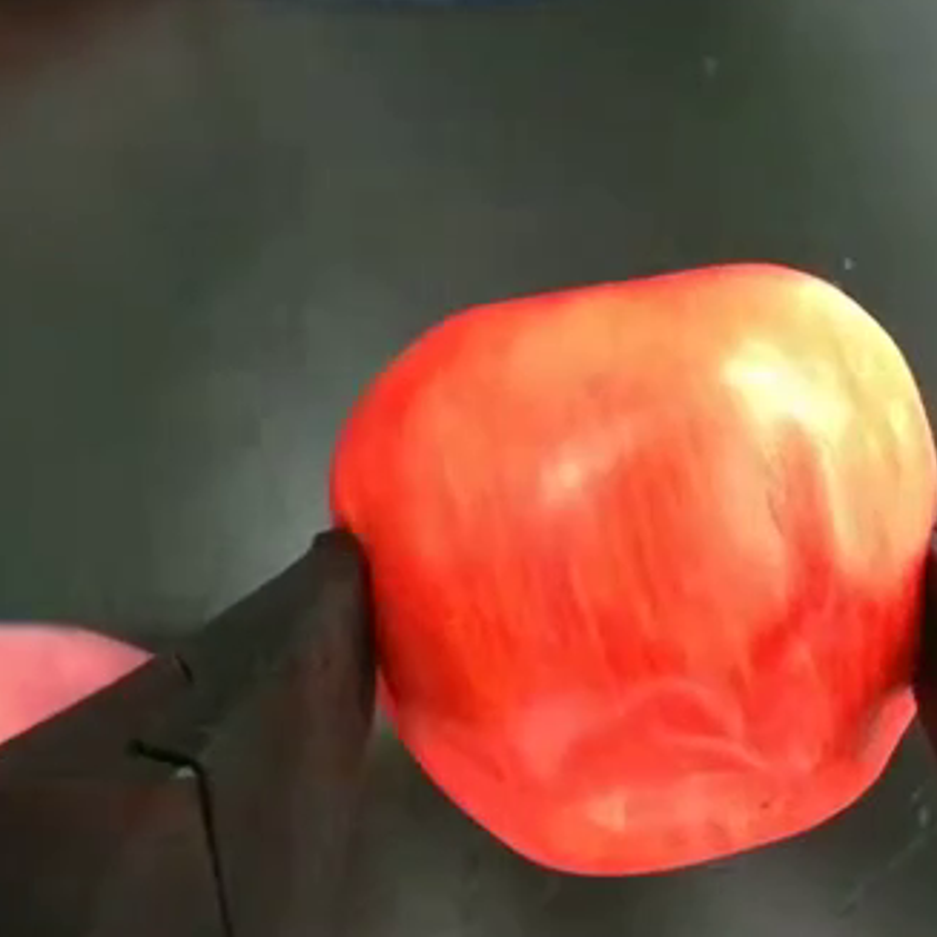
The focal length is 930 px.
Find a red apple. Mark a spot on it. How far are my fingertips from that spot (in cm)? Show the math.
Where the fingertips would meet: pixel (666, 579), depth ≈ 10.9 cm
Red apple: pixel (634, 459), depth ≈ 8.8 cm
Forward = object depth - fingertip depth = 8.8 - 10.9 = -2.1 cm
Right of the fingertips ≈ -0.5 cm
Down from the fingertips ≈ -1.5 cm
Distance = sqrt(forward^2 + right^2 + down^2) = sqrt((-2.1)^2 + (-0.5)^2 + (-1.5)^2) = 2.6 cm
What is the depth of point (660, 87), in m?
0.183
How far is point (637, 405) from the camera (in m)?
0.089
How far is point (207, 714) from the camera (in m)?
0.064
